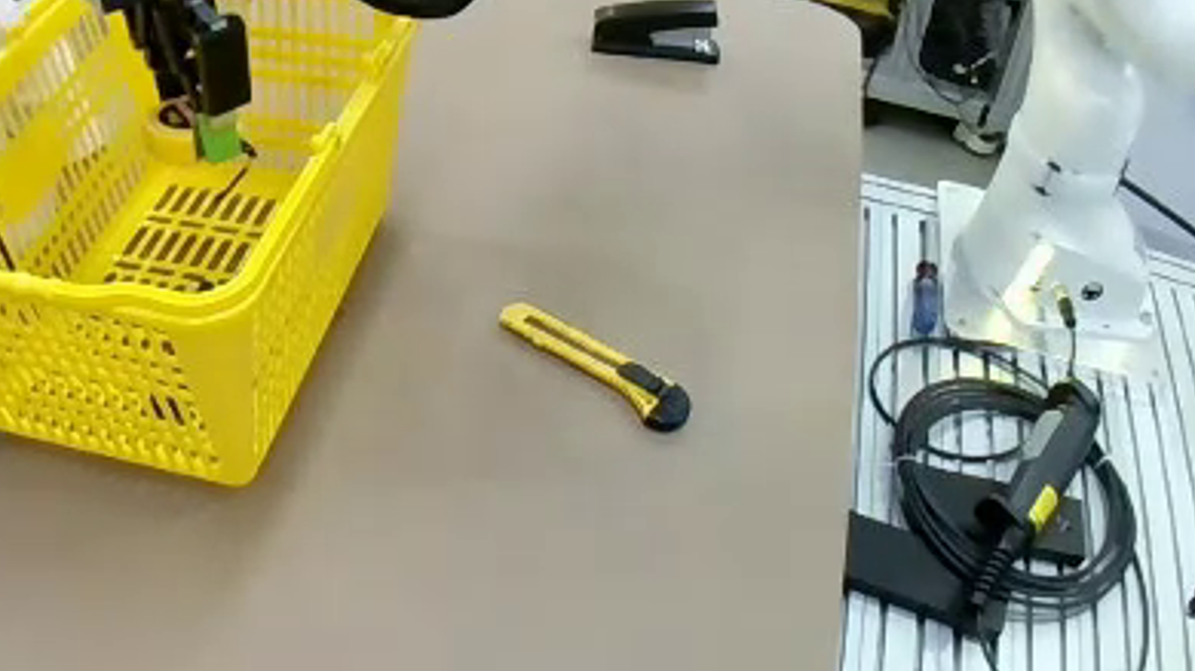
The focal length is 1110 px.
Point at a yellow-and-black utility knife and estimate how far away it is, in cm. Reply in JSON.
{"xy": [663, 402], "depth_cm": 68.9}
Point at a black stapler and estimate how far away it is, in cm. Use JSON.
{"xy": [663, 26], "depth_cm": 95.1}
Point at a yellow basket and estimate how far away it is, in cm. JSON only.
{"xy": [124, 295], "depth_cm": 48.3}
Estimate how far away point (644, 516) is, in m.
0.650
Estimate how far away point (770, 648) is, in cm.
59.6
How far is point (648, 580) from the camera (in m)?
0.621
